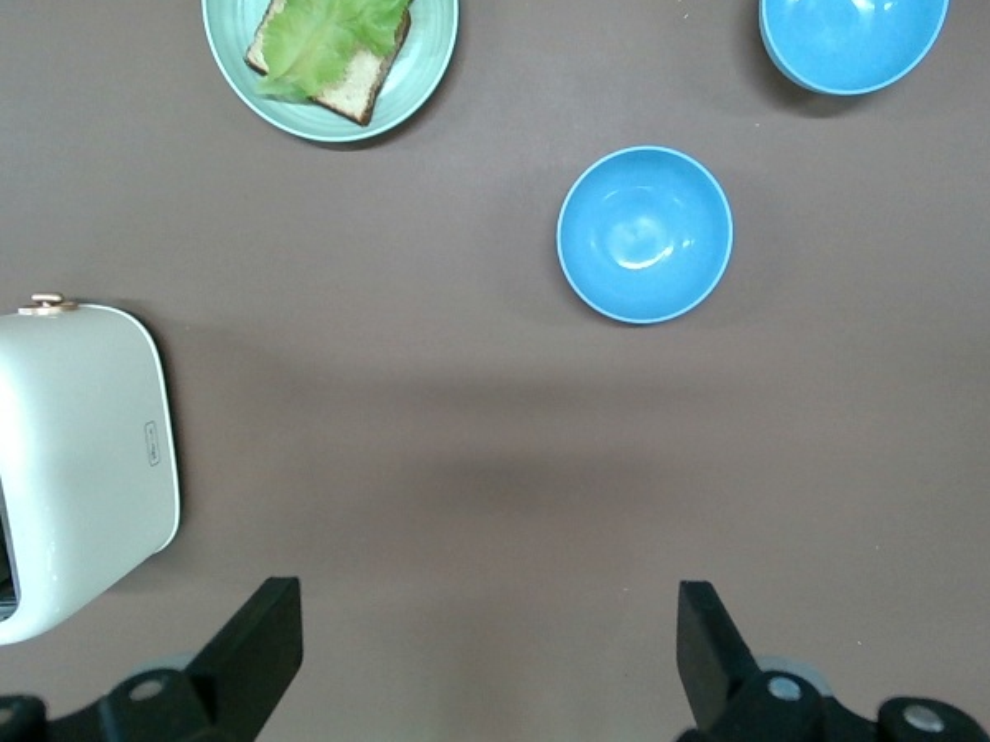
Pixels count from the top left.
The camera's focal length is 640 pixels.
The toaster lies at roughly 457 mm from the camera.
To bring the tool in line with the toaster, nudge it left.
